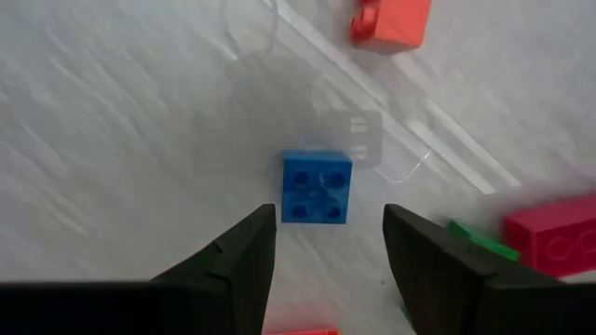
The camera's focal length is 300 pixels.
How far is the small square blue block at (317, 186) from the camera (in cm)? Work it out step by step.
Actual size ≈ 3.2 cm
Endpoints: (282, 186), (350, 187)
Size in the image = √((350 - 282)² + (187 - 186)²) = 68 px
Distance = focal length × actual size / size in the image = 300 × 3.2 / 68 = 14.1 cm
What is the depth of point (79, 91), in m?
0.147
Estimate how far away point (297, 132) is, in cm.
15.8
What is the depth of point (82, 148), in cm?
15.4
